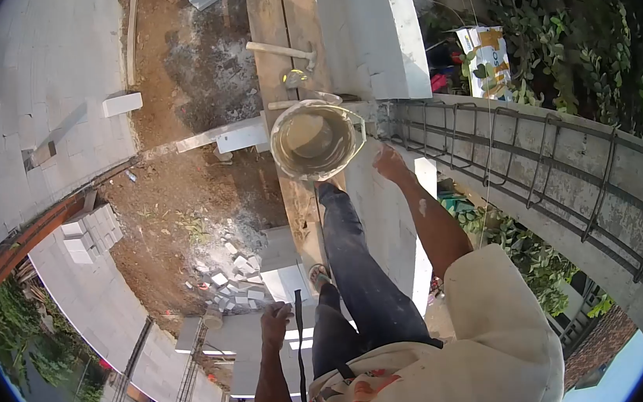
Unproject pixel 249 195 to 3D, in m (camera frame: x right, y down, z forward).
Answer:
(-0.862, -0.060, 2.805)

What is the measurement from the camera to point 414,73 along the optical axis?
2.282 feet

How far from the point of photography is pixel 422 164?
83.4 centimetres

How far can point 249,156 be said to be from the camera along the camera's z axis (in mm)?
2643

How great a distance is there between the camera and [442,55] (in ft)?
7.098

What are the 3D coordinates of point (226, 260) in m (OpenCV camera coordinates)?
(-1.347, 0.851, 3.159)

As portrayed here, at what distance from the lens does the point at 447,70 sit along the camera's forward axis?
2.147m

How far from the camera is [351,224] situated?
692 millimetres

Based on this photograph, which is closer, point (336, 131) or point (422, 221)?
point (422, 221)

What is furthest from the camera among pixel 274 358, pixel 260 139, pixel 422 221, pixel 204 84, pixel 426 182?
pixel 204 84

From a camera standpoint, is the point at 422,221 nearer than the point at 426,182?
Yes

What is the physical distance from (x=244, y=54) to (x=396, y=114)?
83.03 inches

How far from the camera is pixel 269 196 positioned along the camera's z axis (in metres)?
2.856

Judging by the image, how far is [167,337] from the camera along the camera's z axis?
4102mm

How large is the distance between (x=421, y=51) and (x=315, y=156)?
1.900ft

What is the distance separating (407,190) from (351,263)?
0.215 metres

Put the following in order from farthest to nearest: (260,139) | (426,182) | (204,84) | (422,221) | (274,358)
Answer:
(204,84) > (260,139) > (426,182) > (274,358) > (422,221)

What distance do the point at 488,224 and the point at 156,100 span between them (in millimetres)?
3812

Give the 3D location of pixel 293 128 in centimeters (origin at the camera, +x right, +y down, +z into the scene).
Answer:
(-11.4, -29.2, 93.9)

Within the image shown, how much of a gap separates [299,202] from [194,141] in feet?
4.086

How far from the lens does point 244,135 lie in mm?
1095

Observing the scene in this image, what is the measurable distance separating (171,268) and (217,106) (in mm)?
2556
